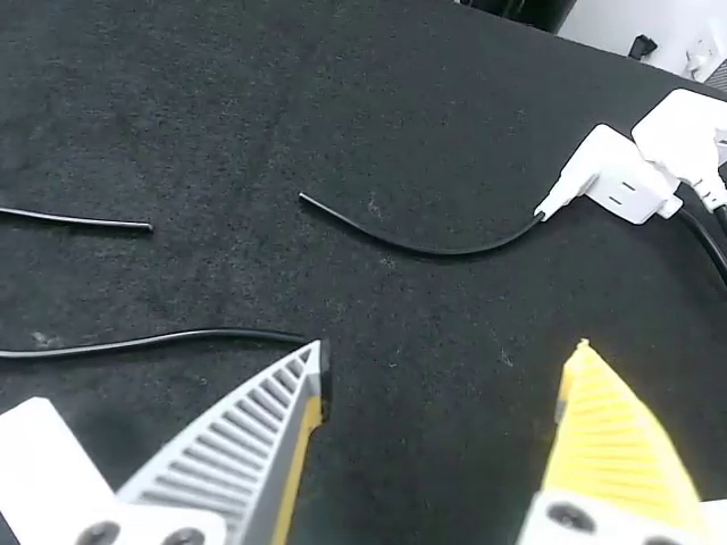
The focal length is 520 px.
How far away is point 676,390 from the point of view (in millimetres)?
221

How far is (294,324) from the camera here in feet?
0.659

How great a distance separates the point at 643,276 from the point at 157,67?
0.262m

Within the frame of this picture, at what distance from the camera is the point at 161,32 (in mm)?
275

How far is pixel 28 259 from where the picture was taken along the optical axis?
0.632ft

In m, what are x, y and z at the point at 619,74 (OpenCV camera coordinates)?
(0.179, -0.131, 0.347)

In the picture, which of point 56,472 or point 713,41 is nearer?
point 56,472

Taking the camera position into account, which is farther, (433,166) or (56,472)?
(433,166)

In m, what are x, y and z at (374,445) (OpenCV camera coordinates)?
(0.007, 0.062, 0.183)

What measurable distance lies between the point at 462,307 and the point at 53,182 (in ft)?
0.584

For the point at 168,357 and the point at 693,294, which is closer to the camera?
the point at 168,357

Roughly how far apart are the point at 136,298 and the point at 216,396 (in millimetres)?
49

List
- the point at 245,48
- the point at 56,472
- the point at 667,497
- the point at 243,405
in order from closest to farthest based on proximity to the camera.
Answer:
the point at 667,497 → the point at 243,405 → the point at 56,472 → the point at 245,48

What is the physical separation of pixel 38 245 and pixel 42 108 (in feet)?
0.247

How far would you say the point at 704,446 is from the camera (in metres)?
0.209

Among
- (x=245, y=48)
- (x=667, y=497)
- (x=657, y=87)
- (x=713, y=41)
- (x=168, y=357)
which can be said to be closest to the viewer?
(x=667, y=497)

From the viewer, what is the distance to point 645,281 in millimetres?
252

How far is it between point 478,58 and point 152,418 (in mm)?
277

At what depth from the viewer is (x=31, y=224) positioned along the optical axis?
20.0 centimetres

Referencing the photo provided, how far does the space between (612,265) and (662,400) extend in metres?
0.067

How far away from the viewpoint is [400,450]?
0.602 feet

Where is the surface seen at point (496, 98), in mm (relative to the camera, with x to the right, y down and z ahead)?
(84, -101, 305)

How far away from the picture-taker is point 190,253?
0.682 feet
